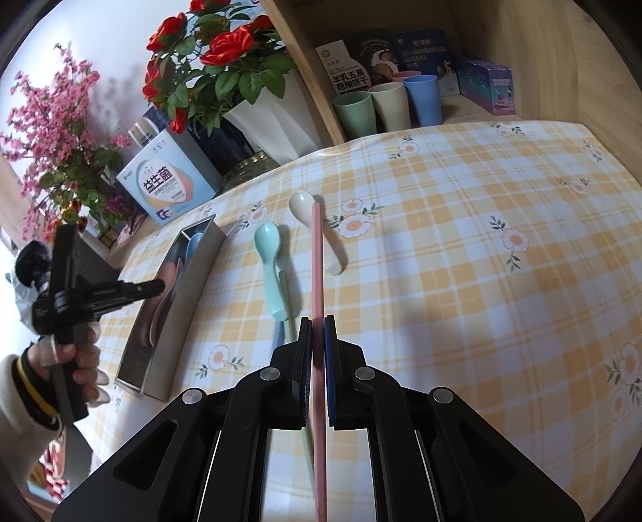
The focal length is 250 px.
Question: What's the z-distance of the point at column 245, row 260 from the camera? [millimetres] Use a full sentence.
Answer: Looking through the camera, the point at column 245, row 260 is about 325 mm away.

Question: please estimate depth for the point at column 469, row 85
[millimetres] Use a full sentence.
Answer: The point at column 469, row 85 has a depth from the camera of 399 mm.

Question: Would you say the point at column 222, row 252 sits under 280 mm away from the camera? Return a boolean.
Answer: false

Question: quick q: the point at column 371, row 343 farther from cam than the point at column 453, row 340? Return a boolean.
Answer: true

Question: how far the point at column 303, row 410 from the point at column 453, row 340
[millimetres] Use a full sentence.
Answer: The real-world distance between the point at column 303, row 410 and the point at column 453, row 340 is approximately 141 mm.

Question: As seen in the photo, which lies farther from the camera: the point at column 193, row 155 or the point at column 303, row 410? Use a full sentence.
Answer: Between the point at column 193, row 155 and the point at column 303, row 410, the greater distance from the camera belongs to the point at column 193, row 155.

